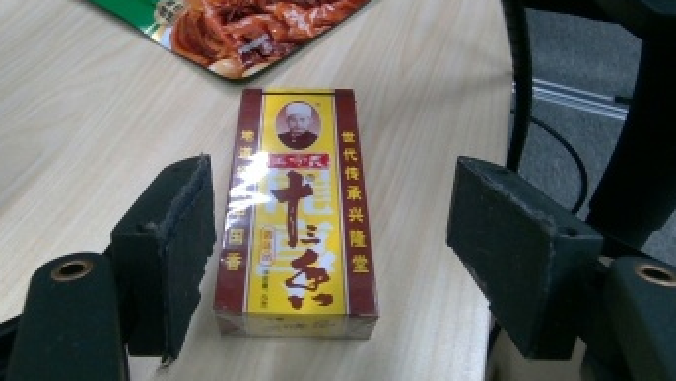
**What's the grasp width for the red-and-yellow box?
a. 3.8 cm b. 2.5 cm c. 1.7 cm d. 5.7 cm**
d

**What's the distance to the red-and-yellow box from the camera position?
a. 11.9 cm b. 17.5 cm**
b

